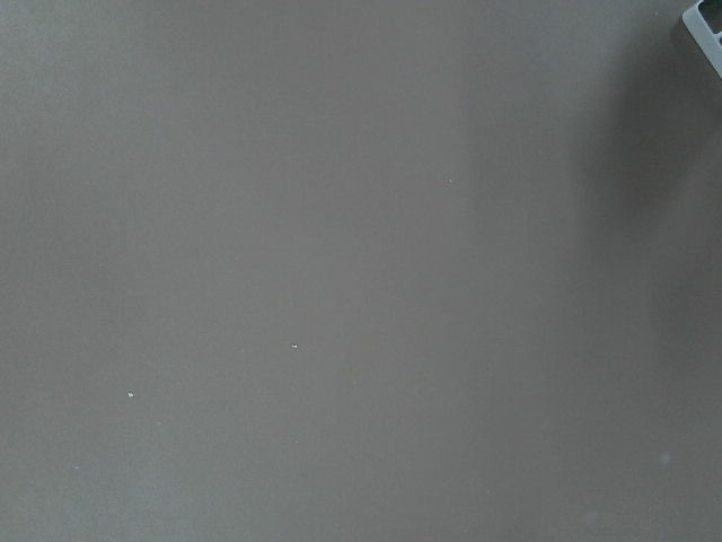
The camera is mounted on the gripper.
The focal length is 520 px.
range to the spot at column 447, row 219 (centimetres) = 35.1
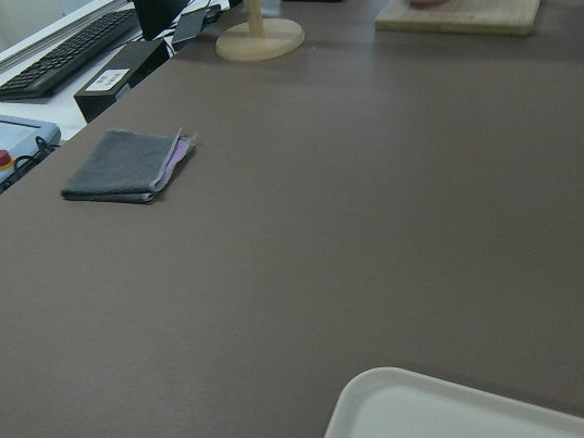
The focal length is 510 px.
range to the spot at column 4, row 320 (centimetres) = 48.5
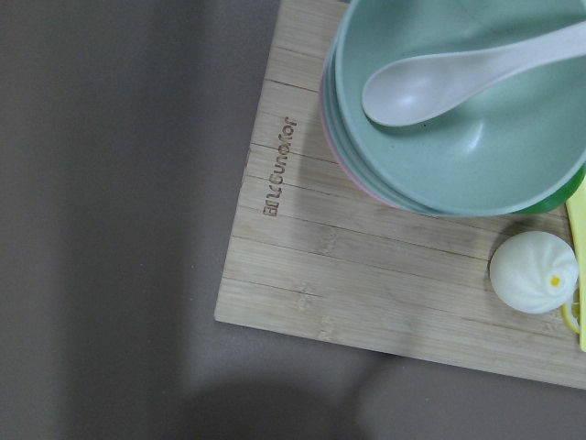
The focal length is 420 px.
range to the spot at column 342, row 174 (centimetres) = 30.3
